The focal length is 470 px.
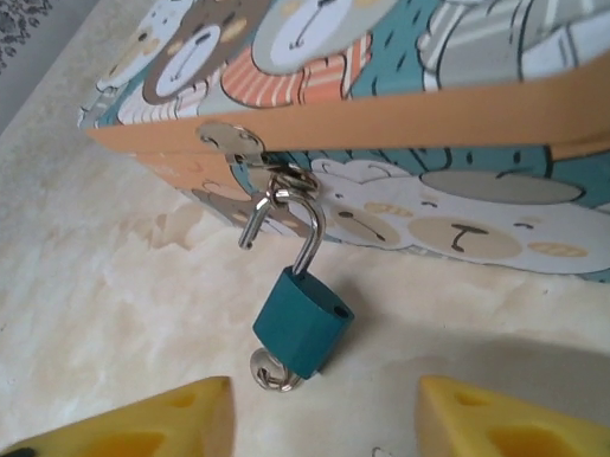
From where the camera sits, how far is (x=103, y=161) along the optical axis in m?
0.343

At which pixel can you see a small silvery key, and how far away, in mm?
(268, 372), 153 mm

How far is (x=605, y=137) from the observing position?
0.067m

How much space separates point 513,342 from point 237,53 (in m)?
0.098

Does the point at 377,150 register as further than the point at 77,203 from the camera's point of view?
No

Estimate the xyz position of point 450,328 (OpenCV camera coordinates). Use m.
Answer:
(0.039, 0.027, 0.124)

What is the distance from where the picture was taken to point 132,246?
0.830ft

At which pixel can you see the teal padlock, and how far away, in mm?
(305,321), 131 mm

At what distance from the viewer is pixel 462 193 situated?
0.095 m

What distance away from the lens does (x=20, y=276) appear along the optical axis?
0.327 meters

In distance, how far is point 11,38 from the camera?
0.687 meters

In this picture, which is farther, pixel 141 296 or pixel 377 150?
pixel 141 296

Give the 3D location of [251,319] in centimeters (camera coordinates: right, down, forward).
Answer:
(-1.9, 3.3, 17.1)

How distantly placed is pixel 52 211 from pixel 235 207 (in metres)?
0.245

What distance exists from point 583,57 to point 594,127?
0.48 inches

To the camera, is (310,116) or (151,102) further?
(151,102)

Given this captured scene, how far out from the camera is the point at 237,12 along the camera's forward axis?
128 millimetres

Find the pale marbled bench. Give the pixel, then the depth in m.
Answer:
(76,290), 0.265 m

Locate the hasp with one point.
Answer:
(229, 147)

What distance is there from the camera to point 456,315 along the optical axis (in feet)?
0.409

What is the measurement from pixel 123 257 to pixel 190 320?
3.21 inches
